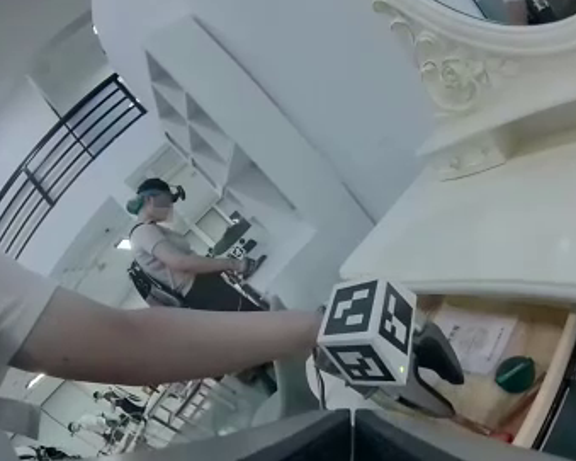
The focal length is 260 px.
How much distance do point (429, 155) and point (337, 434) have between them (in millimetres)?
573

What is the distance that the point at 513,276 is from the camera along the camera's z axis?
20.2cm

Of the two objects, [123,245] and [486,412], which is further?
[123,245]

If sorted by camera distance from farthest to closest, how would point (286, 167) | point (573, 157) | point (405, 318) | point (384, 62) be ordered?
point (286, 167), point (384, 62), point (573, 157), point (405, 318)

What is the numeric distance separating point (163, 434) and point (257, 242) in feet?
9.353

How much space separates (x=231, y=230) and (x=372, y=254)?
2108 mm

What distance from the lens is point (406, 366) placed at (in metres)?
0.181

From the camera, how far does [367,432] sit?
7.3 centimetres

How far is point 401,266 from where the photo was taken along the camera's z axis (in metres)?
0.399

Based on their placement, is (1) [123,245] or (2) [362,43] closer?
(2) [362,43]

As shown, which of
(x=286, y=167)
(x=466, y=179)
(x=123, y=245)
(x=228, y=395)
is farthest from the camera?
(x=123, y=245)

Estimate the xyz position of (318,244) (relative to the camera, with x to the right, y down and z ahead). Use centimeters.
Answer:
(13.6, 6.0, 116.5)

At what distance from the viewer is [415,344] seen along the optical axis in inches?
9.36

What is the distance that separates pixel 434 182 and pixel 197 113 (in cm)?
112.0

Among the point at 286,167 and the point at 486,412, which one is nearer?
the point at 486,412

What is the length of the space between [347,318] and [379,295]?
1.40 inches

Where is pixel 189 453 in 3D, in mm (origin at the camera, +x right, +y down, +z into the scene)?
(-34, 63, 59)

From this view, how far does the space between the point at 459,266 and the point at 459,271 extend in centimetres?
1.1

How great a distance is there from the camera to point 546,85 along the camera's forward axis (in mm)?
298

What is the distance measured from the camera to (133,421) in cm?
277.3

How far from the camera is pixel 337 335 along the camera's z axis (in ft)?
0.660

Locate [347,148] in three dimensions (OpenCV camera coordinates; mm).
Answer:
(222, -327, 998)

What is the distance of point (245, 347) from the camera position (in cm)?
27.7
